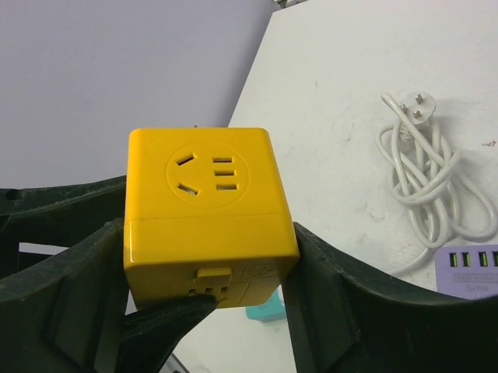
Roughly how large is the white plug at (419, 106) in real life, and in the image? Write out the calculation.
Real span: about 3.3 cm
Endpoints: (410, 93), (428, 118)
Span in the image = sqrt((428 - 410)^2 + (118 - 93)^2) = 31 px
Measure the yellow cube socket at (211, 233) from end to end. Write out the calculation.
Real span: about 6.5 cm
Endpoints: (211, 128), (211, 294)
Span in the image = 294 - 128 = 166 px
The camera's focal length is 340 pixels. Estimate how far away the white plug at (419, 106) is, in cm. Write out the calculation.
Distance = focal length * real span / span in the image = 340 * 3.3 / 31 = 36.2 cm
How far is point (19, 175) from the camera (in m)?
0.521
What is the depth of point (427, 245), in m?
0.328
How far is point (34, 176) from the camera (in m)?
0.533
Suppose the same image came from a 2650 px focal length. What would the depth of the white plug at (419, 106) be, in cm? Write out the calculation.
Distance = focal length * real span / span in the image = 2650 * 3.3 / 31 = 282.1 cm
